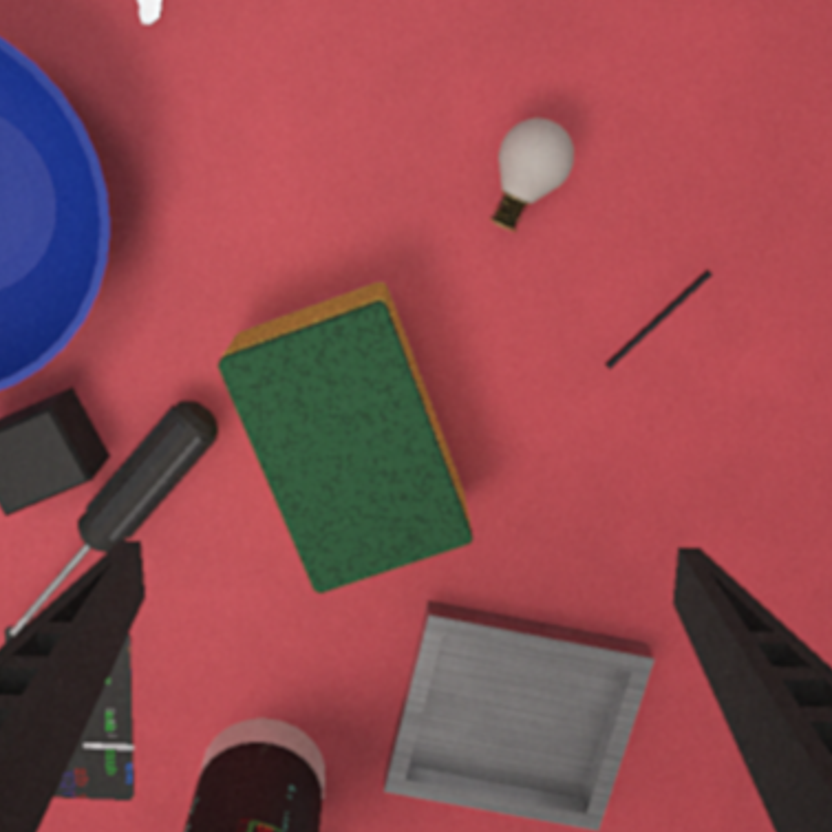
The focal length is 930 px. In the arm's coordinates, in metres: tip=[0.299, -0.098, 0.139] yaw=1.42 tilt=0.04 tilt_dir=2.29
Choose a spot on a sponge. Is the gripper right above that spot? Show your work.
Sponge: at (347, 438)
Where the gripper would land: (394, 271)
Offset right in the picture ≈ -0.017 m
Offset up in the picture ≈ -0.053 m
Picture right, in the arm's axes = (cos(yaw), sin(yaw)) = (cos(1.42), sin(1.42)) = (0.150, 0.989)
Picture up, in the arm's axes = (-sin(yaw), cos(yaw)) = (-0.989, 0.150)
Move = offset right × picture right + offset up × picture up = -0.017 × (0.150, 0.989) + (-0.053) × (-0.989, 0.150) = (0.050, -0.025) m
Goal = tip + move = (0.299, -0.098) + (0.050, -0.025) = (0.349, -0.123) m
Length of the move = √(0.050² + (-0.025)²) = 0.056 m
Lined up (within 0.02 m)? 0.056 ≥ 0.02, so no
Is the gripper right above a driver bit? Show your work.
Driver bit: at (658, 318)
Where the gripper would land: (394, 271)
Offset right in the picture ≈ 0.102 m
Offset up in the picture ≈ -0.018 m
Picture right, in the arm's axes = (cos(yaw), sin(yaw)) = (cos(1.42), sin(1.42)) = (0.150, 0.989)
Picture up, in the arm's axes = (-sin(yaw), cos(yaw)) = (-0.989, 0.150)
Move = offset right × picture right + offset up × picture up = 0.102 × (0.150, 0.989) + (-0.018) × (-0.989, 0.150) = (0.033, 0.098) m
Goal = tip + move = (0.299, -0.098) + (0.033, 0.098) = (0.332, 0.000) m
Length of the move = √(0.033² + 0.098²) = 0.103 m
Lined up (within 0.02 m)? 0.103 ≥ 0.02, so no
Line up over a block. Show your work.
Block: at (38, 451)
Where the gripper would land: (394, 271)
Offset right in the picture ≈ -0.133 m
Offset up in the picture ≈ -0.063 m
Picture right, in the arm's axes = (cos(yaw), sin(yaw)) = (cos(1.42), sin(1.42)) = (0.150, 0.989)
Picture up, in the arm's axes = (-sin(yaw), cos(yaw)) = (-0.989, 0.150)
Move = offset right × picture right + offset up × picture up = -0.133 × (0.150, 0.989) + (-0.063) × (-0.989, 0.150) = (0.042, -0.141) m
Goal = tip + move = (0.299, -0.098) + (0.042, -0.141) = (0.341, -0.239) m
Length of the move = √(0.042² + (-0.141)²) = 0.147 m
Lined up before the move (within 0.02 m)? 0.147 ≥ 0.02, so no
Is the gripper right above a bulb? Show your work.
Bulb: at (530, 166)
Where the gripper would land: (394, 271)
Offset right in the picture ≈ 0.047 m
Offset up in the picture ≈ 0.042 m
Picture right, in the arm's axes = (cos(yaw), sin(yaw)) = (cos(1.42), sin(1.42)) = (0.150, 0.989)
Picture up, in the arm's axes = (-sin(yaw), cos(yaw)) = (-0.989, 0.150)
Move = offset right × picture right + offset up × picture up = 0.047 × (0.150, 0.989) + 0.042 × (-0.989, 0.150) = (-0.034, 0.053) m
Goal = tip + move = (0.299, -0.098) + (-0.034, 0.053) = (0.265, -0.045) m
Length of the move = √((-0.034)² + 0.053²) = 0.063 m
Lined up (within 0.02 m)? 0.063 ≥ 0.02, so no
